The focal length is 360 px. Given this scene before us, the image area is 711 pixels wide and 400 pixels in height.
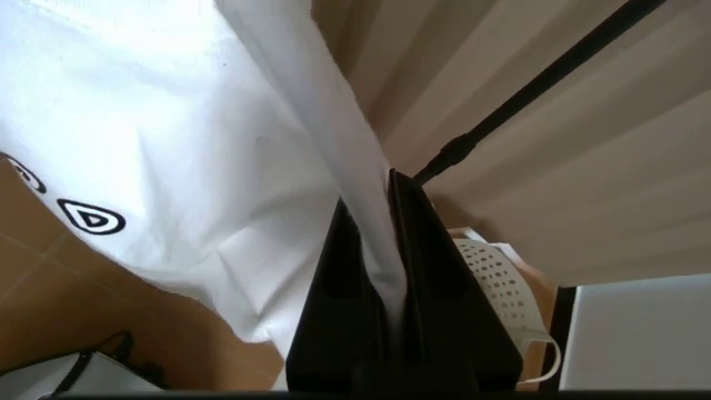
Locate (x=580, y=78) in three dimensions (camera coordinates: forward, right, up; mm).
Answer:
(693, 443, 235)

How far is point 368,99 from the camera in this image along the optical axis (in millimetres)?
1102

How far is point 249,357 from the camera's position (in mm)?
1033

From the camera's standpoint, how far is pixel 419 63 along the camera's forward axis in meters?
0.891

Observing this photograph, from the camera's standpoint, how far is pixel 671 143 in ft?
2.325

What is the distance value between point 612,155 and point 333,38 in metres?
0.733

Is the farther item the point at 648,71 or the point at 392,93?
the point at 392,93

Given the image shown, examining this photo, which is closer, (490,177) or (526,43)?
(526,43)

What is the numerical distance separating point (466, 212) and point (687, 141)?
0.619 meters

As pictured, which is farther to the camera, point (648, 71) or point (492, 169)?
point (492, 169)

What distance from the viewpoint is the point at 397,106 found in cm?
106.4

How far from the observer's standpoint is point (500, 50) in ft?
2.473

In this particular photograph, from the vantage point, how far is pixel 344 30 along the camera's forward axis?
933 millimetres

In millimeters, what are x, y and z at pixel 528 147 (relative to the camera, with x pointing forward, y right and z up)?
(891, 436, 129)

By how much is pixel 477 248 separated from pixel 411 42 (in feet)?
2.182

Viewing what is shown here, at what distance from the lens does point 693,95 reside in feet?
2.000

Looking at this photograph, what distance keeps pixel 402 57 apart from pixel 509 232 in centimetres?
68.1

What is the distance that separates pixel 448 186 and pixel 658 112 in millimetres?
579

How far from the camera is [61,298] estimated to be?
2.886 feet

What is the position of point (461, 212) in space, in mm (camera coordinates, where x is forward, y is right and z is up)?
(1242, 375, -48)

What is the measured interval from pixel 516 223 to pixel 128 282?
1150mm
